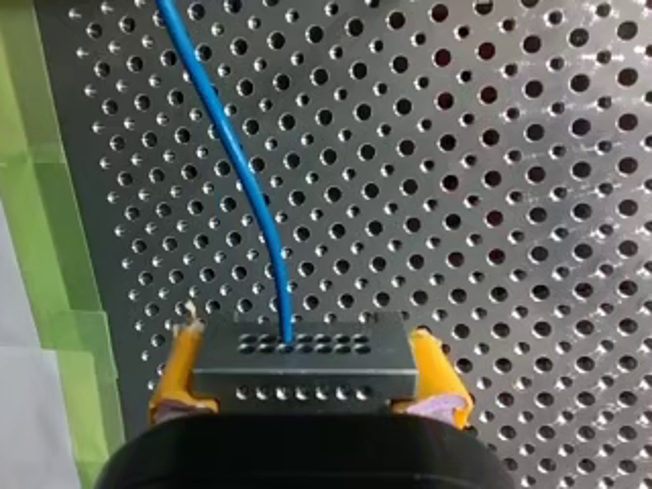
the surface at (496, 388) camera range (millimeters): 337
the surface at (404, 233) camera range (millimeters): 325
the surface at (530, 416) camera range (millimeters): 341
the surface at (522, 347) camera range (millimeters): 333
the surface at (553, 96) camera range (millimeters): 295
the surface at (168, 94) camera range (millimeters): 331
